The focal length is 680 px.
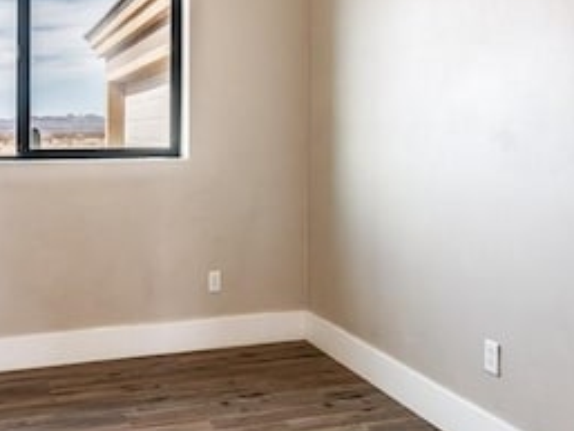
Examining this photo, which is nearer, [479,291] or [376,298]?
[479,291]

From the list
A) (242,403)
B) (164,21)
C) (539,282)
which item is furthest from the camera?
(164,21)

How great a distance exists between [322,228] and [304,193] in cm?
26

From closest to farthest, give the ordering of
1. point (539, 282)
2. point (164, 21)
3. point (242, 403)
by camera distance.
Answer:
point (539, 282), point (242, 403), point (164, 21)

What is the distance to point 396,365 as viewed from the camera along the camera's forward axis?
3.24m

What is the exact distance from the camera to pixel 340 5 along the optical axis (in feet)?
11.8

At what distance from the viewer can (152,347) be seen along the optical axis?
3672mm

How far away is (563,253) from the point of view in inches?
93.3

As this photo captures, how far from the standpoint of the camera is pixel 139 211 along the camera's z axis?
11.8 ft

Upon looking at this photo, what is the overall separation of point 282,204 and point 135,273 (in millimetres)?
941

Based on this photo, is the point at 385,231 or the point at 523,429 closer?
the point at 523,429

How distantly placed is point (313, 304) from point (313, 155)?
86 centimetres

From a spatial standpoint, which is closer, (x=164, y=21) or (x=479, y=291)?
(x=479, y=291)

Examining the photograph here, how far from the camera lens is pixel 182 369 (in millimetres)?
3485

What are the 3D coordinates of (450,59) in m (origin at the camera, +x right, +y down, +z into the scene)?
(0.64, -0.64, 2.84)

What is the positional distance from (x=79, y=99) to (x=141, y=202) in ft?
2.12

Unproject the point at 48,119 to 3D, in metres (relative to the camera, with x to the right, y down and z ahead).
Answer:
(-1.26, -0.50, 3.39)

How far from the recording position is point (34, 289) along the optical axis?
11.1 feet

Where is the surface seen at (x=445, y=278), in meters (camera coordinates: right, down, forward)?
(0.63, 0.25, 2.93)

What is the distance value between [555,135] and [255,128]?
183 centimetres

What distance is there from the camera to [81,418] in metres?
2.84

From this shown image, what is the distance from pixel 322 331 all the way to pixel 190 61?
1668 millimetres

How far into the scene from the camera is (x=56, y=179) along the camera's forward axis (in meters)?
3.39
